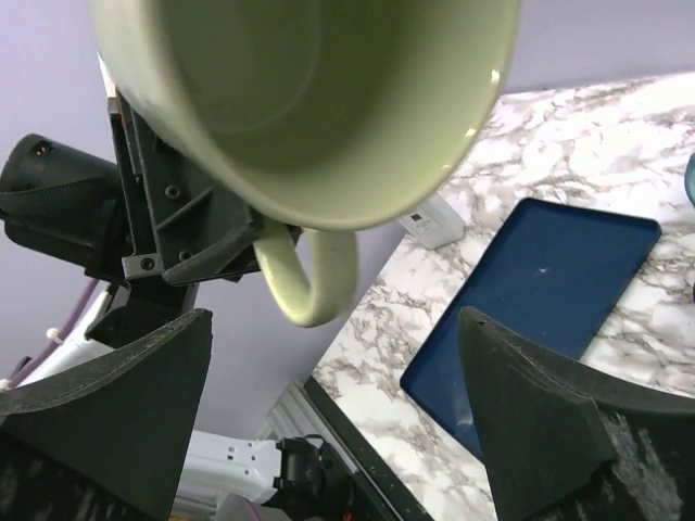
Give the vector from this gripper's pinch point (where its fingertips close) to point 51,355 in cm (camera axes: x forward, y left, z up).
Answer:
(21.0, 24.8, -5.9)

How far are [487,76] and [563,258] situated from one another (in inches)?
21.76

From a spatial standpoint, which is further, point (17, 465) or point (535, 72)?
point (535, 72)

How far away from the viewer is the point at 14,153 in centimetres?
23.1

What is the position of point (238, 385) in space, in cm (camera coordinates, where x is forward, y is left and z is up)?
(82.7, 21.8, -23.9)

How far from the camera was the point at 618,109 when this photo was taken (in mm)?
656

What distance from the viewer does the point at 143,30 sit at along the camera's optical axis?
60 mm

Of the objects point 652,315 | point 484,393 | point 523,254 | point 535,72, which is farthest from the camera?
point 535,72

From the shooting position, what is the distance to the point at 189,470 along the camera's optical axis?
492mm

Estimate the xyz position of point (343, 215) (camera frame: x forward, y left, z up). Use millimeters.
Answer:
(96, 2, 11)

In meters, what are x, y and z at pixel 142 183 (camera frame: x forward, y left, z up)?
(0.205, 0.100, 0.038)

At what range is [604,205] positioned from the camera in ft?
1.92

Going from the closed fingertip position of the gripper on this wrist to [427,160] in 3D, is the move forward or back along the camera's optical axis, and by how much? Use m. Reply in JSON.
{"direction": "back", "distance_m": 0.041}

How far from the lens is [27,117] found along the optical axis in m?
0.57

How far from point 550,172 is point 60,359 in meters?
0.70

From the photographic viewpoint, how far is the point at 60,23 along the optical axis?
0.56m

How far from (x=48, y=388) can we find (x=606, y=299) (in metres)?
0.57

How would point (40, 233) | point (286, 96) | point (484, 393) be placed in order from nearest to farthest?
point (484, 393), point (286, 96), point (40, 233)

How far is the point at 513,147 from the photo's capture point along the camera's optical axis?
2.570 feet

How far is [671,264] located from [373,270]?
1.702ft

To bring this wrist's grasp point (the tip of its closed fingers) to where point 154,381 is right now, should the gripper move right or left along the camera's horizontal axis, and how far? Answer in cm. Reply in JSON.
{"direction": "left", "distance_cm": 4.2}

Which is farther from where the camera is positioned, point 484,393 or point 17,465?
point 484,393

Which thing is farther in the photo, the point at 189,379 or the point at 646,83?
the point at 646,83

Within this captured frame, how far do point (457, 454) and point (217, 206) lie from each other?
50.5 cm

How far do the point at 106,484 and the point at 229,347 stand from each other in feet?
2.43

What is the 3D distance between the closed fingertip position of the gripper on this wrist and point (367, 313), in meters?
0.68

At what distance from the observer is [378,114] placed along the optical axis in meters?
0.13
